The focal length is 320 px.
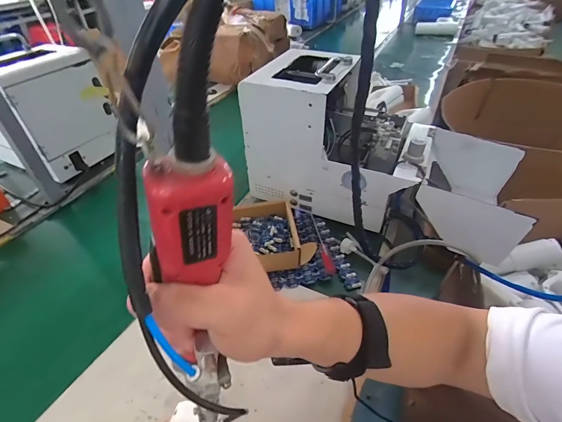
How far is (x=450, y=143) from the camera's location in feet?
2.268

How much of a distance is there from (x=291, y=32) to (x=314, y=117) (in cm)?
142.9

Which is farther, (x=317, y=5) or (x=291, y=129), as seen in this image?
(x=317, y=5)

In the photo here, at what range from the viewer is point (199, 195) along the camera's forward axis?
0.144 m

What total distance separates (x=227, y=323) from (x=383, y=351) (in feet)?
0.492

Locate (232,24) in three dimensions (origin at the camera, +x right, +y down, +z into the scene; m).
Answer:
(-0.199, -0.770, 1.326)

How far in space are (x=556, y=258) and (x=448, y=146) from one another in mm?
428

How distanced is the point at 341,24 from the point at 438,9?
66.3 centimetres

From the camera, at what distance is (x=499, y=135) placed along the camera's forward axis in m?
1.690

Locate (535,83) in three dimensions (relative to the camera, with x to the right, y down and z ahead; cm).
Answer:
(127.5, -63.5, 160.8)

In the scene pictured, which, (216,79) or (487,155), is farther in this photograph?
(216,79)

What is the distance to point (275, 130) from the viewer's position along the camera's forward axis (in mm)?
603

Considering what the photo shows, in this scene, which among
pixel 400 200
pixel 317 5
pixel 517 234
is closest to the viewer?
pixel 517 234

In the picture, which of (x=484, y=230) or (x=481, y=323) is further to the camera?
(x=484, y=230)

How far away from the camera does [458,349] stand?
0.319 meters

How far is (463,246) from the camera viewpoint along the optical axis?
1.849 feet

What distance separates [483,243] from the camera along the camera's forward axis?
547 millimetres

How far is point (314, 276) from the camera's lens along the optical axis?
576 mm

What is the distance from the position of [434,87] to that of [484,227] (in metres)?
1.120

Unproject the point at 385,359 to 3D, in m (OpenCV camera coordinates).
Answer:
(0.085, 0.120, 0.261)

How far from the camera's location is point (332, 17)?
206.4 cm

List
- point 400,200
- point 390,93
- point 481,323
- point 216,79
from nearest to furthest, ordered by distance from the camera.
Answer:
1. point 481,323
2. point 400,200
3. point 390,93
4. point 216,79

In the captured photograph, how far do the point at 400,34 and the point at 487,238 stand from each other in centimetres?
182.6
